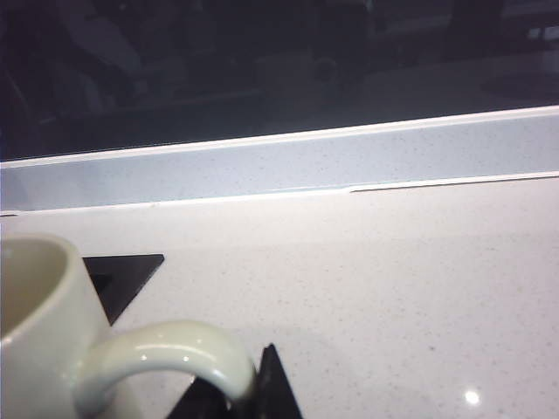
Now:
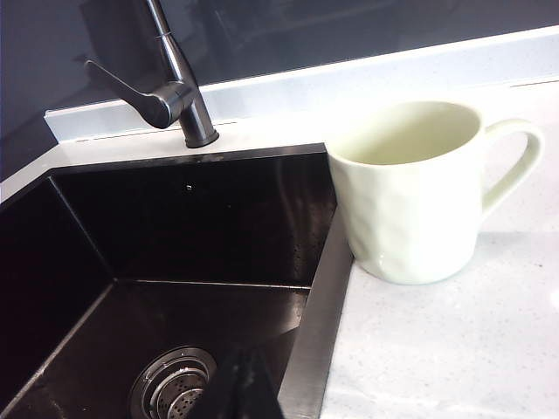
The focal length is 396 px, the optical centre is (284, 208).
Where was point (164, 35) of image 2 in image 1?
out of view
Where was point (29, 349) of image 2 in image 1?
out of view
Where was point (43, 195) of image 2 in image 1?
out of view
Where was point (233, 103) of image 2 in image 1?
[10, 190]
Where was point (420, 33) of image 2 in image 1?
[242, 119]
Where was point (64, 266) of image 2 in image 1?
out of view
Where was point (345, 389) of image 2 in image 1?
out of view
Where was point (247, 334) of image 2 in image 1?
out of view
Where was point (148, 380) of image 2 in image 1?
out of view
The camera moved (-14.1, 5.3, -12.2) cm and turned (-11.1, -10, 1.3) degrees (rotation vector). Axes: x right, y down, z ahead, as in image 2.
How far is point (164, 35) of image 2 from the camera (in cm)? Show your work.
Same point in image 1: out of view, so can't triangulate
Depth by eye ≈ 48.1 cm
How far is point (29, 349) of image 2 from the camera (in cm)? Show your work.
Same point in image 1: out of view, so can't triangulate
Depth by eye ≈ 54.3 cm
